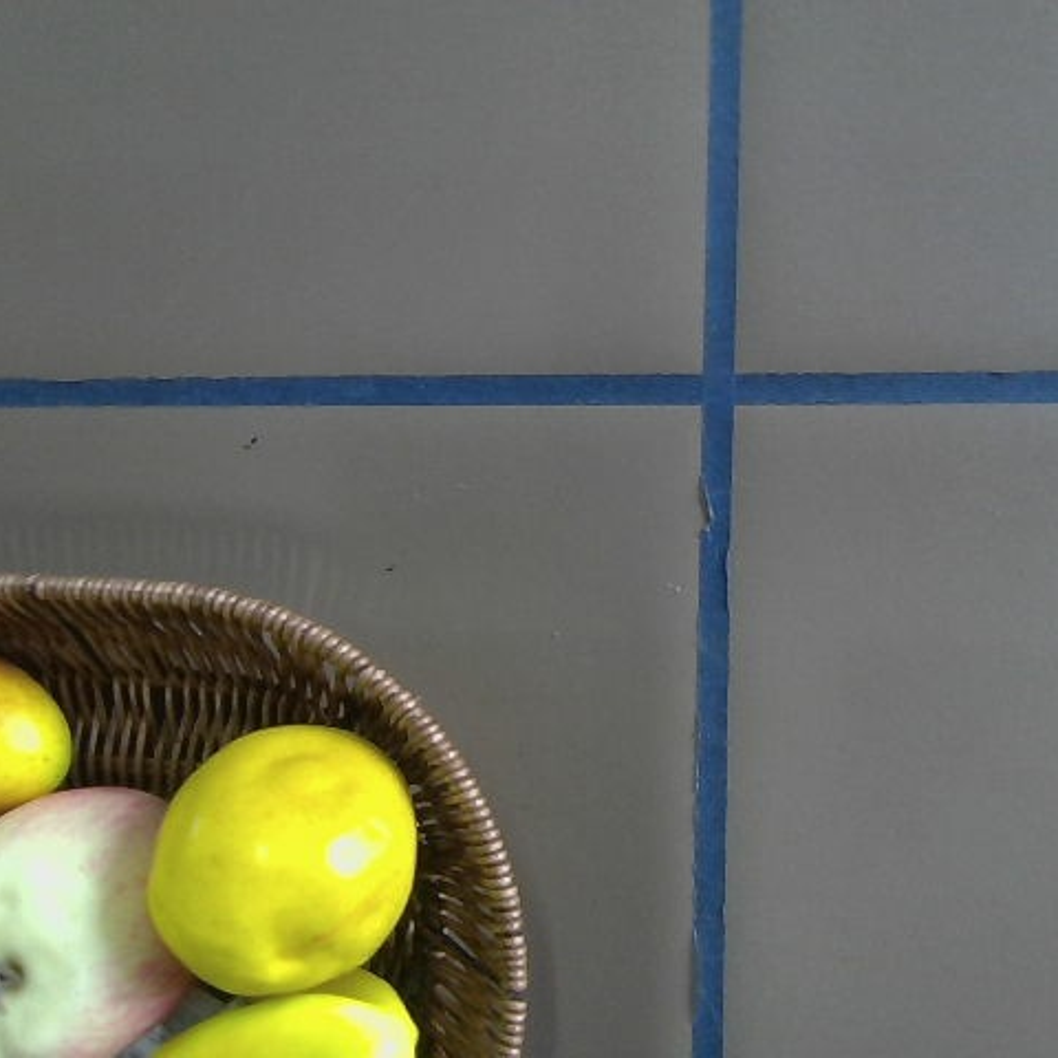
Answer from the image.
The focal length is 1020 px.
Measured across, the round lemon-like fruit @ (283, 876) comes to 0.07 m.
